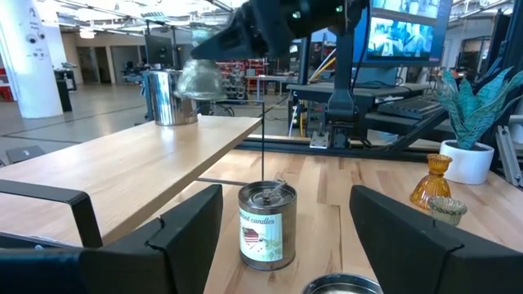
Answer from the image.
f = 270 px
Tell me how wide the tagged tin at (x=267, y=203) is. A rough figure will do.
66mm
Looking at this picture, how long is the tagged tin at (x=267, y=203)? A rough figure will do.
105mm
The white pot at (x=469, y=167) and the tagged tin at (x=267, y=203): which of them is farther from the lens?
The white pot
